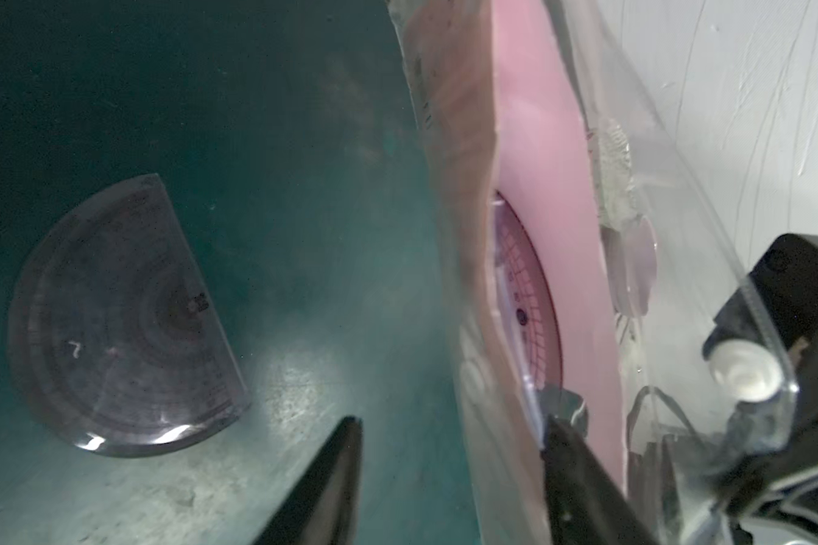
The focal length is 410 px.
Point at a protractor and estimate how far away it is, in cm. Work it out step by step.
Pixel: (124, 319)
Edges: (64, 216), (159, 454)
Span in the image = sqrt((159 - 64)^2 + (454 - 216)^2) = 256 px
Actual span: about 8.5 cm
Depth = focal length * actual span / span in the image = 410 * 8.5 / 256 = 13.6 cm
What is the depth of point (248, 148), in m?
0.181
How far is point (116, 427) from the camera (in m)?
0.138
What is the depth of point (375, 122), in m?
0.240
